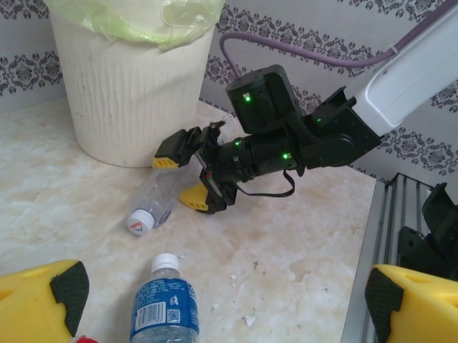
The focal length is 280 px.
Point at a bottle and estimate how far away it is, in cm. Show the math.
Location: (164, 310)
Edge pixels: (134, 298), (195, 298)
Size in pixels = 195 - 134 = 61 px
True size ≈ 6.0 cm
Depth = focal length * true size / size in pixels = 280 * 6.0 / 61 = 27.5 cm
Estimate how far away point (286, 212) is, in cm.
48.7
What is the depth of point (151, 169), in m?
0.507
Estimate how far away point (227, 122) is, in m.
0.715
